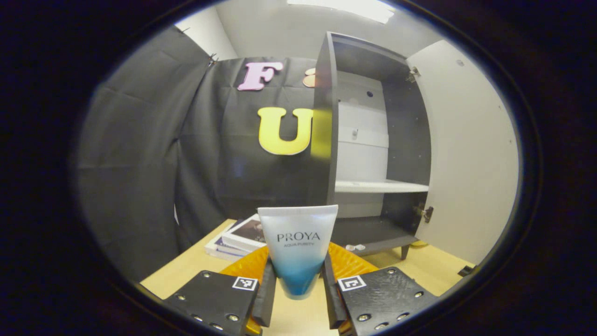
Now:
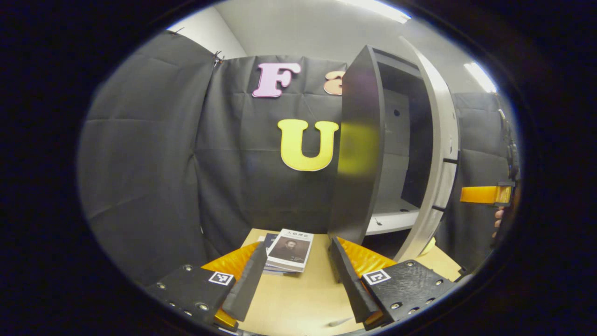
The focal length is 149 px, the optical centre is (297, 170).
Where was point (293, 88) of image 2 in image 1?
[274, 83]
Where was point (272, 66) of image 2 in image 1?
[258, 65]
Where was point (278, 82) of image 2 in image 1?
[261, 77]
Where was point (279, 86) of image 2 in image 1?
[262, 80]
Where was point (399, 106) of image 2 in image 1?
[371, 89]
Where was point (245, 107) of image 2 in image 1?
[230, 98]
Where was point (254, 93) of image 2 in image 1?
[240, 87]
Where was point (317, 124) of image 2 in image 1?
[295, 111]
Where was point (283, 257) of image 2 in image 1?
[248, 236]
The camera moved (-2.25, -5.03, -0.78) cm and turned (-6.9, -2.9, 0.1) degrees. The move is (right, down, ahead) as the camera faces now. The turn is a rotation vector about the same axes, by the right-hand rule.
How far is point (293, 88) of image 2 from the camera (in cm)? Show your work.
Same point in image 1: (274, 83)
Lens distortion: too large to triangulate
Depth ≈ 20.3 cm
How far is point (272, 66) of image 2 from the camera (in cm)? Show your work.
Same point in image 1: (258, 65)
Lens distortion: too large to triangulate
Depth ≈ 19.4 cm
